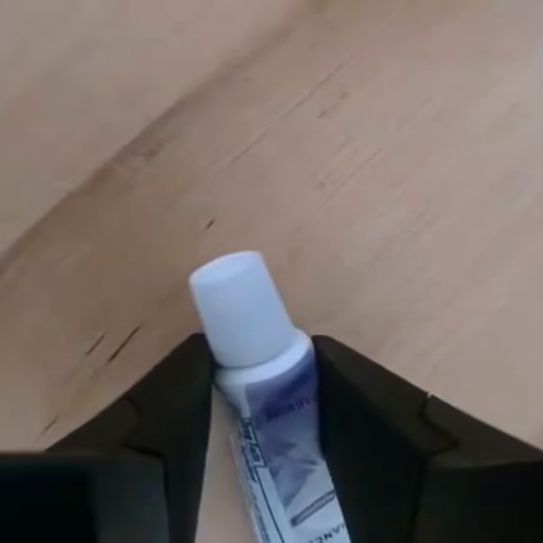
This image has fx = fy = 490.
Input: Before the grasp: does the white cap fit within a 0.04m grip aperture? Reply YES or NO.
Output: YES
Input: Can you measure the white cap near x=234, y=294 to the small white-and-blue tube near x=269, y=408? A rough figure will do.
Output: roughly 0.02m
